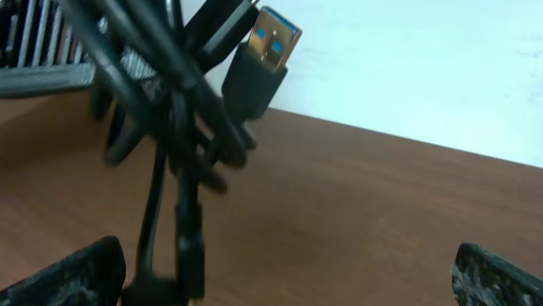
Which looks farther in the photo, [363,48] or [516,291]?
[363,48]

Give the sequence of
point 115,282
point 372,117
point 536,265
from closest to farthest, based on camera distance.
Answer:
1. point 115,282
2. point 536,265
3. point 372,117

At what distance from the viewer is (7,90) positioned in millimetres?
140

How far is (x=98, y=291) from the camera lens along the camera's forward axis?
0.09m

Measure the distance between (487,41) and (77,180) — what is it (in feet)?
2.36

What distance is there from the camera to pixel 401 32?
1.630 ft

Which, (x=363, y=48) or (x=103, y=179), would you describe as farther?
(x=103, y=179)

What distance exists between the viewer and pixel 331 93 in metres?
0.64

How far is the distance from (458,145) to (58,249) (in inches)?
25.74

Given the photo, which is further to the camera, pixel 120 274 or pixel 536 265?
pixel 536 265

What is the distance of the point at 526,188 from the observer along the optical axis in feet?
1.59

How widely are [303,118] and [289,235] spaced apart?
28.8 cm

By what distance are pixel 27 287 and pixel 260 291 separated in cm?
39.1

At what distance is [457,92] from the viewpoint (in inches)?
19.92

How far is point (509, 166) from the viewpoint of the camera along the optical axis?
519 mm

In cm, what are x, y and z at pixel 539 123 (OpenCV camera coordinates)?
(39.1, -4.3, 46.9)

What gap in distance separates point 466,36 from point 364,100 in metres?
0.20

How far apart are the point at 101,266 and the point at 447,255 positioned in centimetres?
44.4

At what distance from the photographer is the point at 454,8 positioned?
0.44m

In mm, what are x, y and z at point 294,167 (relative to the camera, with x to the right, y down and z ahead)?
(41, 25, 595)

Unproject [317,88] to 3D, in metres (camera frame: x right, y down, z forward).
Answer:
(0.090, -0.123, 0.648)

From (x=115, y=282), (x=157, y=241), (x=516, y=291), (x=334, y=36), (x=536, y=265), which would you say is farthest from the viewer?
(x=334, y=36)

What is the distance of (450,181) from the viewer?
51.7 centimetres
